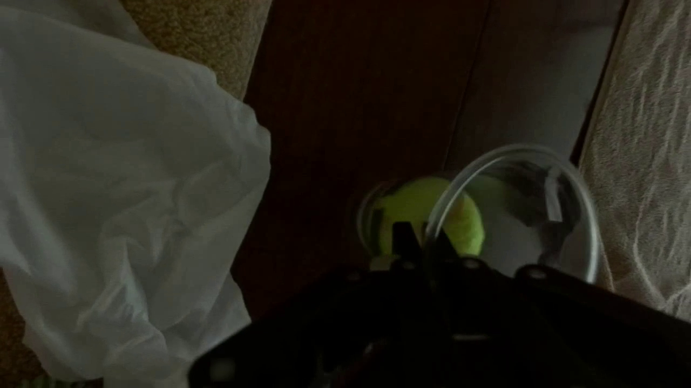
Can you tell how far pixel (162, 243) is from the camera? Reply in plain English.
15 cm or so.

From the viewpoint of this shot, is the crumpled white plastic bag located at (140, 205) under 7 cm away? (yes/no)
no

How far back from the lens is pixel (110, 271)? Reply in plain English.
Pixel (110, 271) sits about 14 cm away.

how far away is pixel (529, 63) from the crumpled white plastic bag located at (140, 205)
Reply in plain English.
They're about 32 cm apart.

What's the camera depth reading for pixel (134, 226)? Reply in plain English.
It's roughly 15 cm from the lens.

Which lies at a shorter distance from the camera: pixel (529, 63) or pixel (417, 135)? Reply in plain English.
That's pixel (417, 135).

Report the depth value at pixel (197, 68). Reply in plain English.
15 cm from the camera.

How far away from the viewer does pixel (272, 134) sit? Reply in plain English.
Its depth is about 22 cm.

